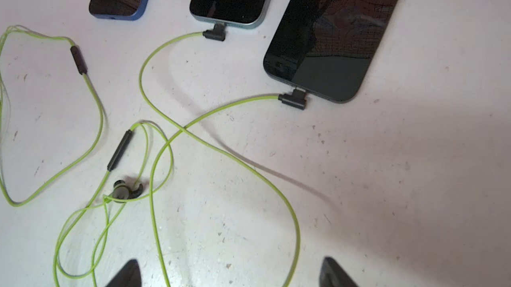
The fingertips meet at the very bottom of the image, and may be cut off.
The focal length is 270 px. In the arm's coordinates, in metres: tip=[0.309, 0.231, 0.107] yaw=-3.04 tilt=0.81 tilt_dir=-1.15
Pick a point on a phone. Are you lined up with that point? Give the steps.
Phone: pixel (334, 22)
Going straight down, the gripper lands at: (278, 242)
Error right in the image ≈ 0.050 m
Error up in the image ≈ 0.144 m
Image right, in the arm's axes = (cos(yaw), sin(yaw)) = (cos(-3.04), sin(-3.04)) = (-0.995, -0.101)
Image up, in the arm's axes = (-sin(yaw), cos(yaw)) = (0.101, -0.995)
Move = error right · image right + error up · image up = 0.050 · (-0.995, -0.101) + 0.144 · (0.101, -0.995) = (-0.035, -0.148) m
New position = tip + move = (0.309, 0.231) + (-0.035, -0.148) = (0.274, 0.083) m
Length of the move = √((-0.035)² + (-0.148)²) = 0.152 m
Lined up (within 0.02 m)? 0.152 ≥ 0.02, so no
